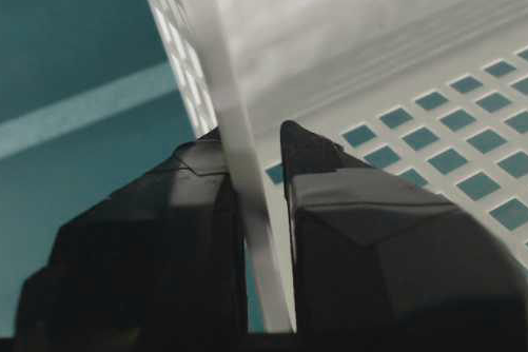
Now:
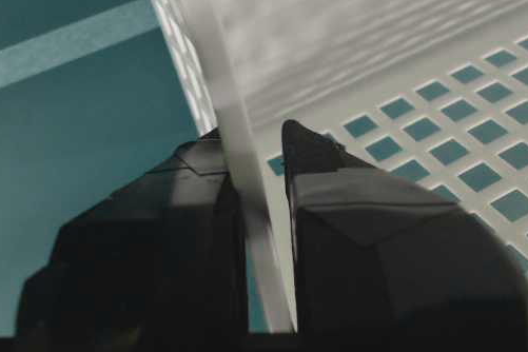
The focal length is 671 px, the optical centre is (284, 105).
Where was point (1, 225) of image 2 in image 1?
[29, 268]
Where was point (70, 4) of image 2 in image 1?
[98, 70]
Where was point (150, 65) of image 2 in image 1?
[167, 122]
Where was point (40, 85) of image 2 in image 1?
[69, 142]
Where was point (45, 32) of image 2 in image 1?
[76, 94]
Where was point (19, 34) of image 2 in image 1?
[52, 96]
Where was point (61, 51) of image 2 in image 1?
[89, 111]
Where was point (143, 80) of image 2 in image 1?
[161, 135]
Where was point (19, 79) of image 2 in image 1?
[51, 137]
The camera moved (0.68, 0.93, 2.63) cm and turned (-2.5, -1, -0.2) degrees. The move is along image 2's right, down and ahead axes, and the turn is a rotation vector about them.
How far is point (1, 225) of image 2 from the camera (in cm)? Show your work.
Match in image 1: (29, 268)
Lens distortion: small
With the camera's turn undone = (29, 268) rotated by (2.5, 1, 0.2) degrees = (44, 236)
Shift in x = 44 - 1 = 43 px
Pixels from centre = 44 - 284 = -240 px
Depth = (focal length * move right - pixels from centre * move ahead) / shift = (671 * 0.68 - (-240) * 2.63) / 43 = (456.28 - (-631.2)) / 43 = 1087.48 / 43 = 25.3 cm
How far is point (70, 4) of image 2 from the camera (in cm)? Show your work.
Match in image 1: (98, 70)
Lens distortion: small
With the camera's turn undone = (98, 70) rotated by (2.5, 1, 0.2) degrees = (110, 40)
Shift in x = 110 - 70 = 40 px
Pixels from centre = 110 - 284 = -174 px
Depth = (focal length * move right - pixels from centre * move ahead) / shift = (671 * 0.68 - (-174) * 2.63) / 40 = (456.28 - (-457.62)) / 40 = 913.9 / 40 = 22.8 cm
